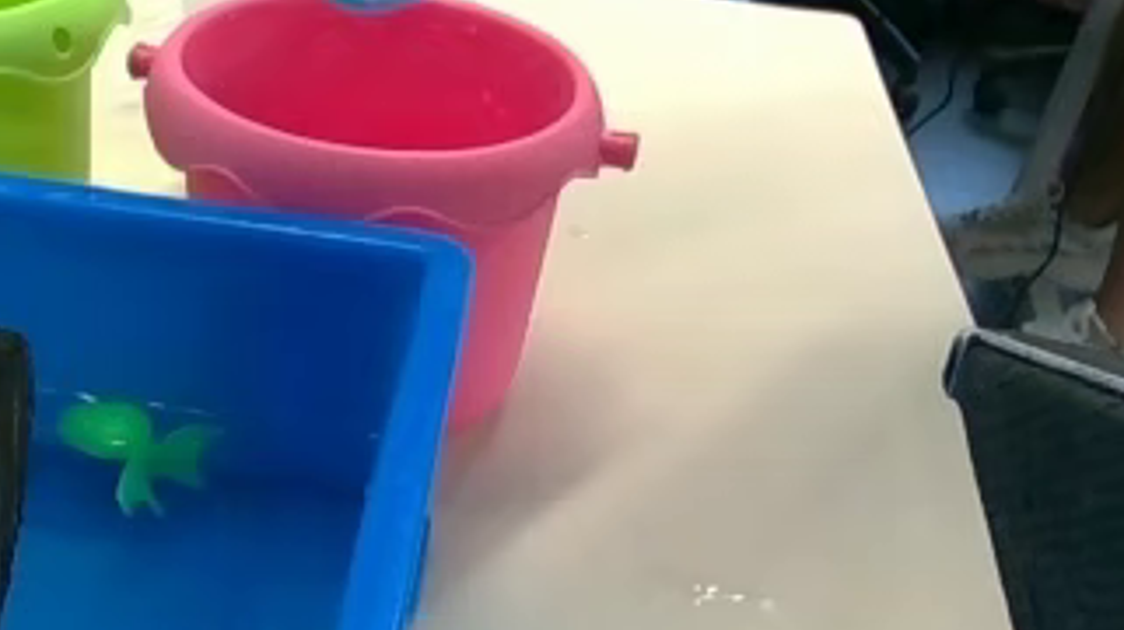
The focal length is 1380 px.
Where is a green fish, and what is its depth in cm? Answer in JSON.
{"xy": [106, 428], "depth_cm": 31.2}
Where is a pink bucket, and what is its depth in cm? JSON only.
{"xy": [432, 113], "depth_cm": 37.9}
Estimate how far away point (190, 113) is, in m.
0.310
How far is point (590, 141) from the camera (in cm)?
32.4
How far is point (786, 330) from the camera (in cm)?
42.2
